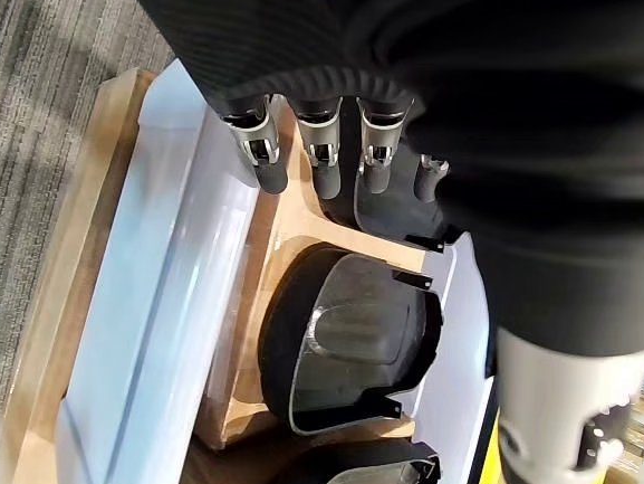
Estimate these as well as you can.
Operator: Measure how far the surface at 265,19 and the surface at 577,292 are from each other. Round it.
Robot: 3 in.
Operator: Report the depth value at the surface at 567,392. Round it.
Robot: 2 in.
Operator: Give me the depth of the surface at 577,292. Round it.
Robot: 2 in.
